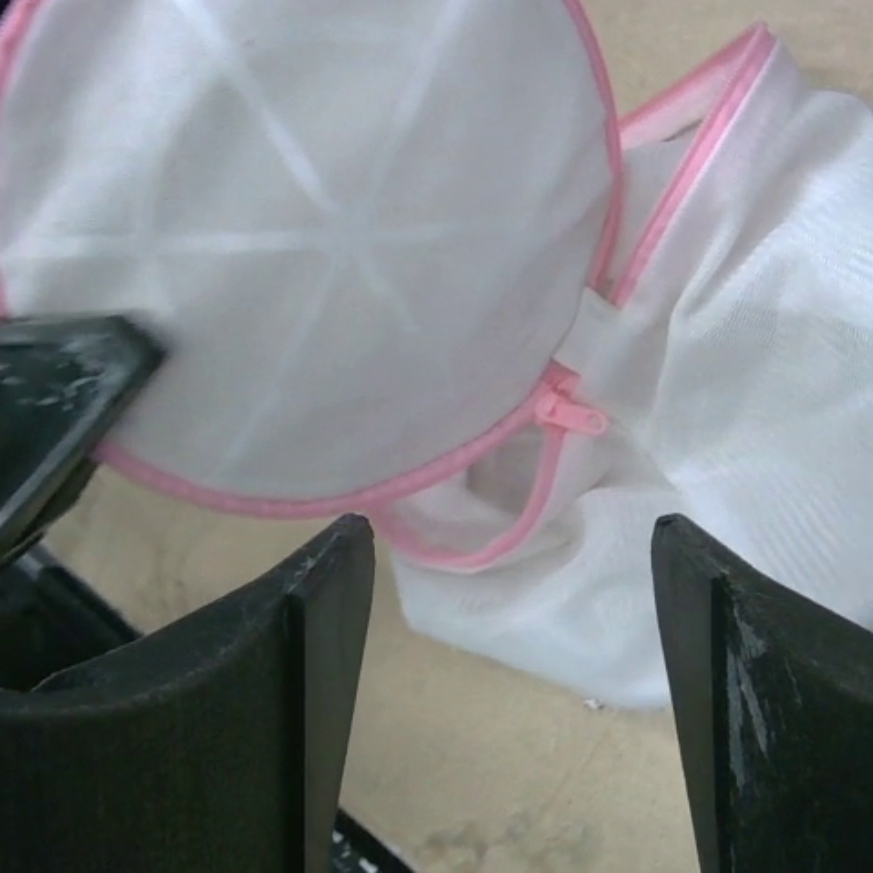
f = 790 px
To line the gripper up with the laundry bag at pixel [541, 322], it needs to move 0.7 cm to the right.
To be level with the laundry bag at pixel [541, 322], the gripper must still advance 8.3 cm.
